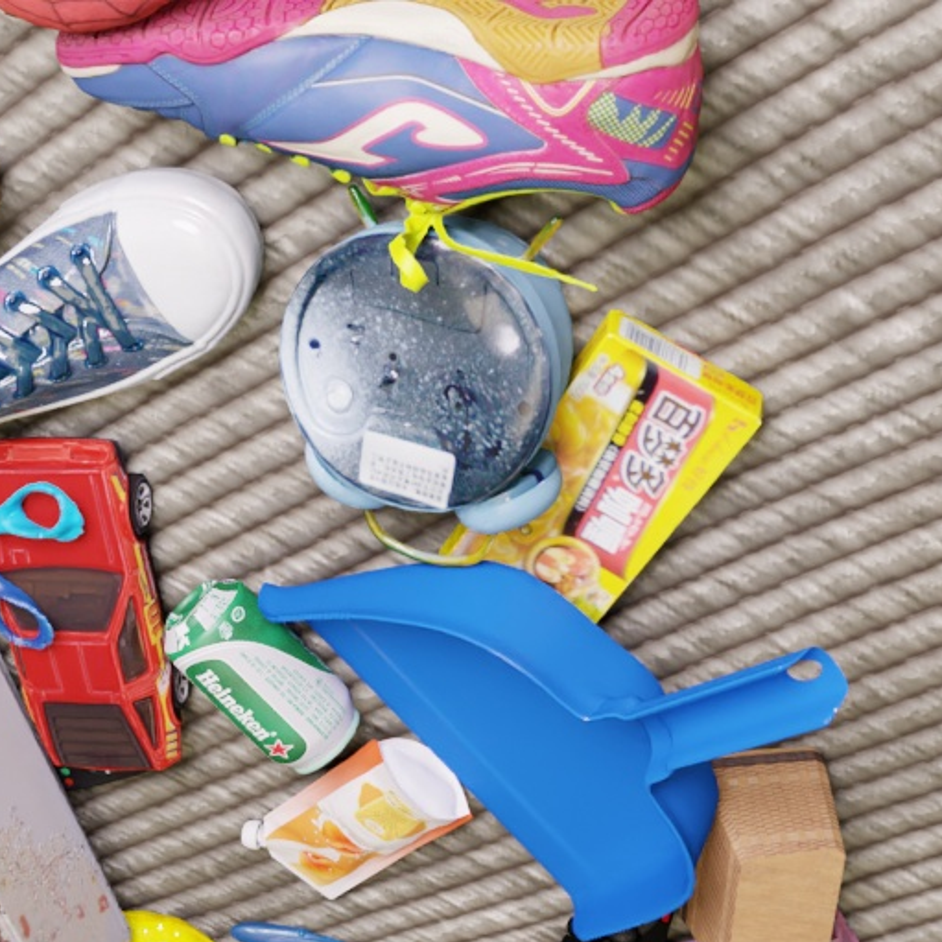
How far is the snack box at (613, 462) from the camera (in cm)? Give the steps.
Edges: (695, 354), (538, 579)
Real size ≈ 12.0 cm
Size in the image = √((695 − 538)² + (579 − 354)²) = 274 px
Focal length ≈ 1690 px
Distance from the camera = focal length × real size / size in the image = 1690 × 12.0 / 274 = 74.0 cm
